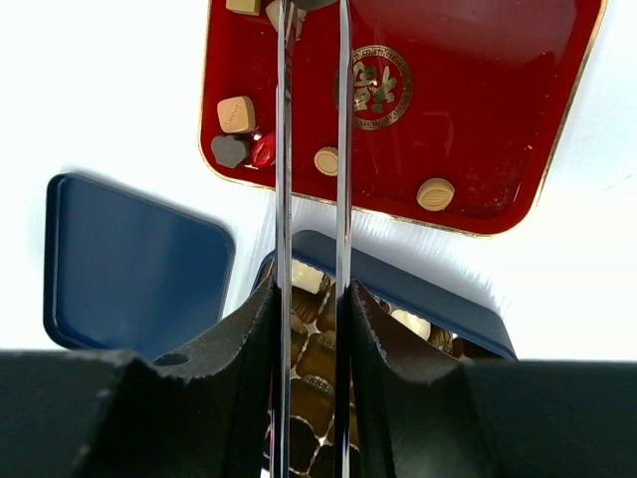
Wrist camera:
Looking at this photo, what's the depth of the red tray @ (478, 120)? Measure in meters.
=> 0.256m
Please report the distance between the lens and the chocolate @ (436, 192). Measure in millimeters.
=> 261mm
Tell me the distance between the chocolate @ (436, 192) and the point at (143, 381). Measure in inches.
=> 9.7in
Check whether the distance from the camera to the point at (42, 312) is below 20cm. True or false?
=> false
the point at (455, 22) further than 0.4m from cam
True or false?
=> false
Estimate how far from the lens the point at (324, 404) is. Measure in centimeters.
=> 30.6cm
